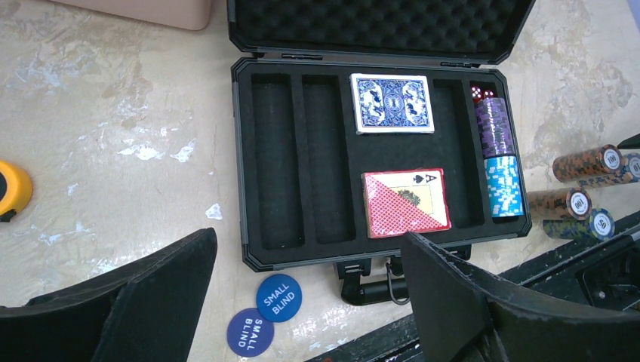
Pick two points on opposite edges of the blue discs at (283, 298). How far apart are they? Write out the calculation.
Actual span ≈ 4.8 cm
Endpoints: (256, 298), (302, 298)
Span in the image = 302 − 256 = 46 px
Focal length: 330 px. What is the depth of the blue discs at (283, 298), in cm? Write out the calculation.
Depth = focal length × actual span ÷ span in the image = 330 × 4.8 ÷ 46 = 34.4 cm
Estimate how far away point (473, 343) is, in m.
0.078
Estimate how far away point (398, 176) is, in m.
0.333
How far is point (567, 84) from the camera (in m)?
0.506
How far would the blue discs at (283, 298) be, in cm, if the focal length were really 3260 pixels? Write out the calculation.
Depth = focal length × actual span ÷ span in the image = 3260 × 4.8 ÷ 46 = 340.2 cm
